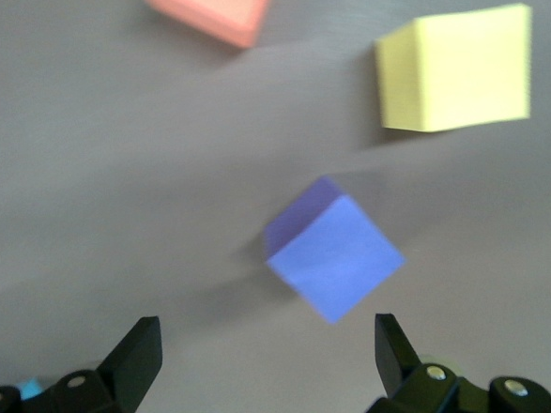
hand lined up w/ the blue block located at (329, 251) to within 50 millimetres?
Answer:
Yes
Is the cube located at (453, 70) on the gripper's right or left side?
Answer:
right
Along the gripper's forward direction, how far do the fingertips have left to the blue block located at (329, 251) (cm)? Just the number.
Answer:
4.9
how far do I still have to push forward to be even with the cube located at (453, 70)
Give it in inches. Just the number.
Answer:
1.8
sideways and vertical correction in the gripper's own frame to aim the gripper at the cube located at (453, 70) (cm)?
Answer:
right 9.9 / up 11.9
